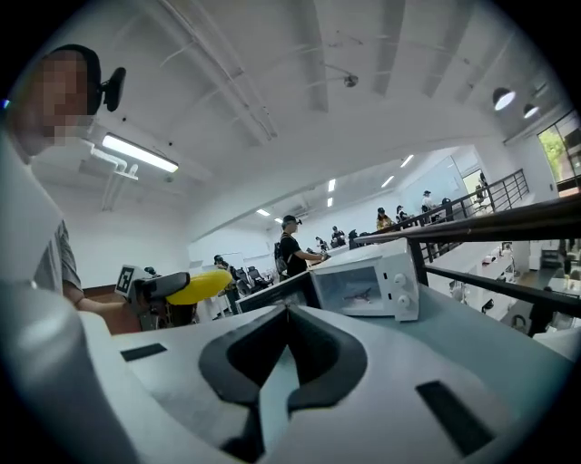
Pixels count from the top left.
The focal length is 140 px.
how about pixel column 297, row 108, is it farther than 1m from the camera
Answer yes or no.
yes

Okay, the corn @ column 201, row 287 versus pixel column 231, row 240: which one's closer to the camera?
the corn @ column 201, row 287

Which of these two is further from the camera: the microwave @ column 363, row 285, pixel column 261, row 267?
pixel column 261, row 267

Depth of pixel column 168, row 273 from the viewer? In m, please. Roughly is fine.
approximately 2.22m

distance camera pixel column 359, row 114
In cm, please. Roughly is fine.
approximately 203cm

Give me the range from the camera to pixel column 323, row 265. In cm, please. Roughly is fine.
approximately 61cm

